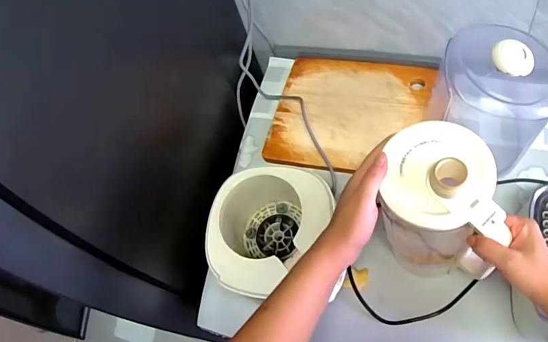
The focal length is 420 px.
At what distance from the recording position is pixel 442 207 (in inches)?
16.08

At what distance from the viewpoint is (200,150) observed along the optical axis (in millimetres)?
836

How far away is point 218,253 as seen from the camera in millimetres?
594

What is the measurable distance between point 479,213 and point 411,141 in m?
0.12

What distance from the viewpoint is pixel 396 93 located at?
2.600ft

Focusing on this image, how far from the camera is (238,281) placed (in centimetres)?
56.3

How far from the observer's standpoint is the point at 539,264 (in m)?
0.35

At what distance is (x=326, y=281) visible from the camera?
1.370ft

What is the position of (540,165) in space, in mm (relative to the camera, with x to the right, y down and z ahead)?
(489, -5, 658)

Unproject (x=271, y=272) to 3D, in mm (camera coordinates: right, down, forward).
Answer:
(-9, 138, 565)

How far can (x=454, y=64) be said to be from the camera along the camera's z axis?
570 mm

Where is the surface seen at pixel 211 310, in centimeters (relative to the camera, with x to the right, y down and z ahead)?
(-13.0, 25.3, 74.2)

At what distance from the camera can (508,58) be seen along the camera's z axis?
50.8 centimetres
